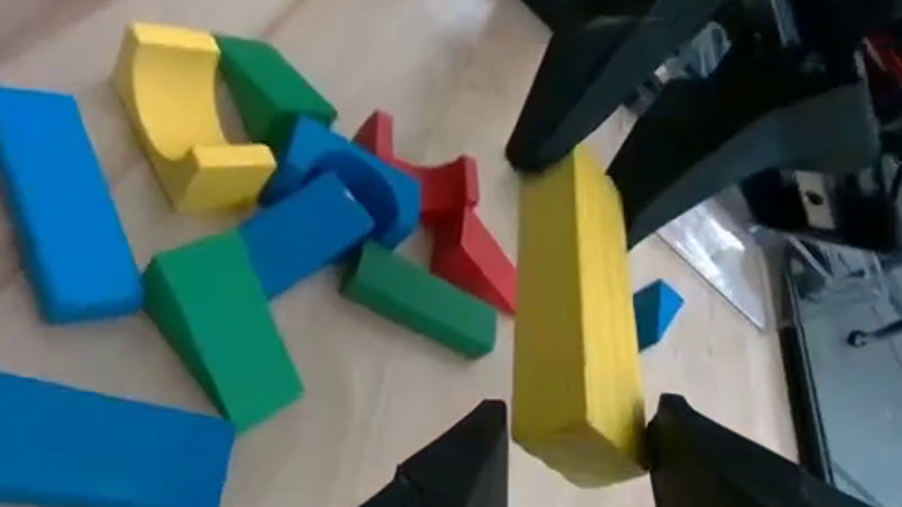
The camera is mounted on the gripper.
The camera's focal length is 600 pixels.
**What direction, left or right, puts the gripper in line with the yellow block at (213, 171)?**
left

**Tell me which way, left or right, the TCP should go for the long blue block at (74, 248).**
left

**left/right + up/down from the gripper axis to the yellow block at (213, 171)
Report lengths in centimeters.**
left by 11.7, up by 3.1

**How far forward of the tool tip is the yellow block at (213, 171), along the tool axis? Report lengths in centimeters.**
11.3

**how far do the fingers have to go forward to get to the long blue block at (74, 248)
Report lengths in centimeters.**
7.6

